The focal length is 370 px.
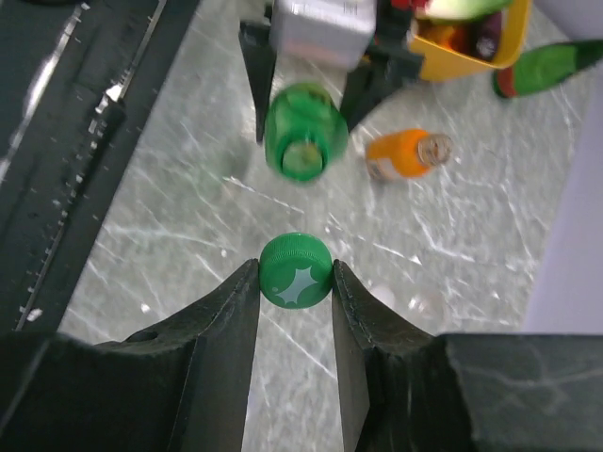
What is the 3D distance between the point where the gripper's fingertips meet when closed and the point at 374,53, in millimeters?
138

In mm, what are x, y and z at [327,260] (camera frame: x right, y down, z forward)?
(7, 14, 141)

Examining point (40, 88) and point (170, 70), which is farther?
point (170, 70)

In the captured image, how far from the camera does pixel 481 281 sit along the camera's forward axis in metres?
0.635

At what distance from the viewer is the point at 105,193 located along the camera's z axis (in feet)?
1.317

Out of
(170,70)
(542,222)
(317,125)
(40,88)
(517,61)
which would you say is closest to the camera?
(317,125)

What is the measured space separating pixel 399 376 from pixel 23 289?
0.442 m

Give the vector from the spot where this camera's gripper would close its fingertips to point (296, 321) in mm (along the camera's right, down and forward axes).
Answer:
(-11, 112, 347)

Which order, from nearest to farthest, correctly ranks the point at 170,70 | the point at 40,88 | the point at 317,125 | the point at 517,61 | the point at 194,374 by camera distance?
the point at 194,374 → the point at 317,125 → the point at 40,88 → the point at 170,70 → the point at 517,61

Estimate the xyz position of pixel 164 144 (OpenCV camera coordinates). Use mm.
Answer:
(-163, -90, 417)

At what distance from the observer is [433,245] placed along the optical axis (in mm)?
586

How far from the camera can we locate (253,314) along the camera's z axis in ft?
0.438

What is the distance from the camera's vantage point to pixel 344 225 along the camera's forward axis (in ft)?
1.696

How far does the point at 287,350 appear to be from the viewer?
493 millimetres

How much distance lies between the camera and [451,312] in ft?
2.001

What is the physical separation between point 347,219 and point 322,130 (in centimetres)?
28.8

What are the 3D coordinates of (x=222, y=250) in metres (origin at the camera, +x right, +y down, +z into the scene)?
(-0.104, 0.033, 0.450)

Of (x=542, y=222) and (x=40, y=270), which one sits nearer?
(x=40, y=270)

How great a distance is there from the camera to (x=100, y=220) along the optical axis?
39.9 centimetres

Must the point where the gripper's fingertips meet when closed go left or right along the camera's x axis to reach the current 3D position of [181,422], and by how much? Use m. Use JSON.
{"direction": "left", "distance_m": 0.018}

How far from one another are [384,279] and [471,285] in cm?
18.0

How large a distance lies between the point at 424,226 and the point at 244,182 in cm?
29.0

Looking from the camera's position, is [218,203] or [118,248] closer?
[118,248]

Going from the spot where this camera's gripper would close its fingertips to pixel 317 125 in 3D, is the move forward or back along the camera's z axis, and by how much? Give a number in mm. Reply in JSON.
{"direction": "forward", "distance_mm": 90}

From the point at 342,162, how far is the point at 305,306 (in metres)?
0.384

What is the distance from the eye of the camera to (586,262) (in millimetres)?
644

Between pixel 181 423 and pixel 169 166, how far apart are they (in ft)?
1.285
